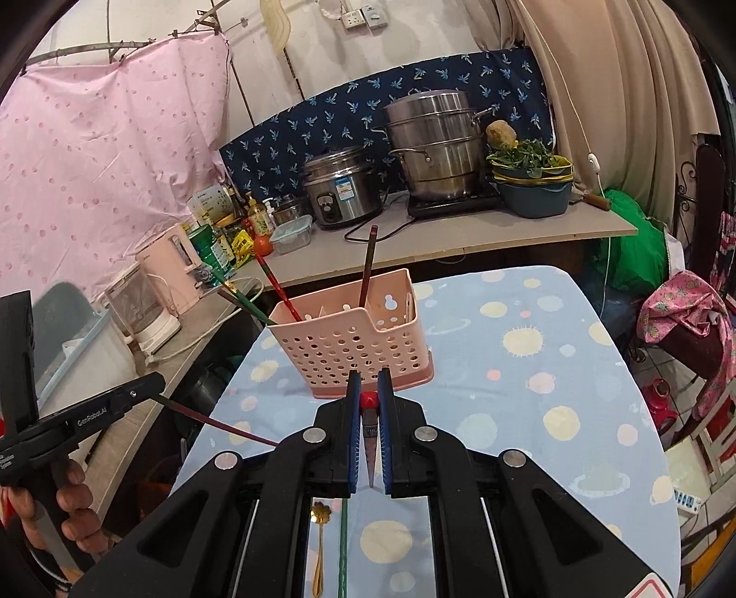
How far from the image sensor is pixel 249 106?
1036 millimetres

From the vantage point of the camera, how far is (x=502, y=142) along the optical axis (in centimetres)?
71.1

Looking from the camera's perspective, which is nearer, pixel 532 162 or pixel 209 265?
pixel 532 162

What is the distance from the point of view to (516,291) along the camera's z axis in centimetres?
47.3

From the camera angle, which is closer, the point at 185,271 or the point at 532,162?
the point at 532,162

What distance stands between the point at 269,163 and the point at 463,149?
888 millimetres

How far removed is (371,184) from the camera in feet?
3.038

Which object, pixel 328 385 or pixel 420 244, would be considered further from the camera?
pixel 420 244

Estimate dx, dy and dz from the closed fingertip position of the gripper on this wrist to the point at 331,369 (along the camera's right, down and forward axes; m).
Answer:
(-0.053, 0.044, 0.247)

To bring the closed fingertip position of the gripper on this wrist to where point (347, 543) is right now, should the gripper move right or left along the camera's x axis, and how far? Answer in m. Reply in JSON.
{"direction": "left", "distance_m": 0.025}

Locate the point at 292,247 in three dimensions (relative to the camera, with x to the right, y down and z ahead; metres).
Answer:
(-0.262, -0.206, 0.921)

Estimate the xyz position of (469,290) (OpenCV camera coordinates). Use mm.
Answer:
(190, -34, 521)

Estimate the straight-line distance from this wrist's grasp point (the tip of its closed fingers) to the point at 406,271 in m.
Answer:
0.235

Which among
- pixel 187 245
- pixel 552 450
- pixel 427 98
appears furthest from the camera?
pixel 187 245

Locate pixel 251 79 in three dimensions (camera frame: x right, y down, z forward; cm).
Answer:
(-57.2, -110.3, 94.8)

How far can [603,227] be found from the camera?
0.506 meters

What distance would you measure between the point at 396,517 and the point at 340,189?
34.80 inches

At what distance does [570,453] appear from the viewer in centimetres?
22.0

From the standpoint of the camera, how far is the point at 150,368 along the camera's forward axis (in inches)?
20.67

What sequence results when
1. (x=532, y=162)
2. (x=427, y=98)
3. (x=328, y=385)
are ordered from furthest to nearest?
1. (x=427, y=98)
2. (x=532, y=162)
3. (x=328, y=385)

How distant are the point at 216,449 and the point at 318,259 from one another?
0.568 metres

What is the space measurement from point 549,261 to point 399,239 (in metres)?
0.431

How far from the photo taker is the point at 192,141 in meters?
0.889

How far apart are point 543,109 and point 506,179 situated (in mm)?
498

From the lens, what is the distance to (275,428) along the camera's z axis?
0.390 meters

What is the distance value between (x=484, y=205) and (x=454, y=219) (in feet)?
0.337

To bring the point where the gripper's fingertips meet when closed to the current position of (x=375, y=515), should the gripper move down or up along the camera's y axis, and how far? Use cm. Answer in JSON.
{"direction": "down", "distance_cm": 18.4}
